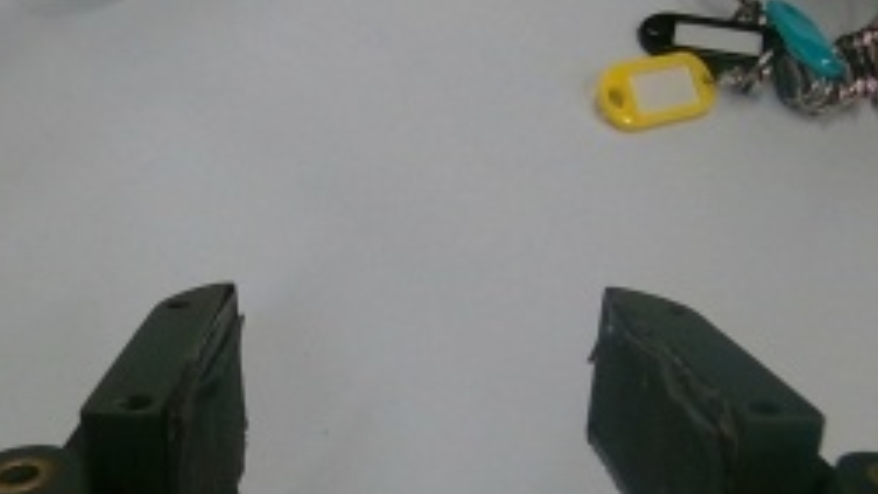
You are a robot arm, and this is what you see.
If a cursor that belongs on the teal tag at pixel (809, 47) sat on the yellow tag at pixel (655, 89) instead, which way would it be off, right or left?
left
If something were placed exactly halfway between the yellow tag at pixel (655, 89) and the teal tag at pixel (809, 47), would it appear to the left of the yellow tag at pixel (655, 89)?
no
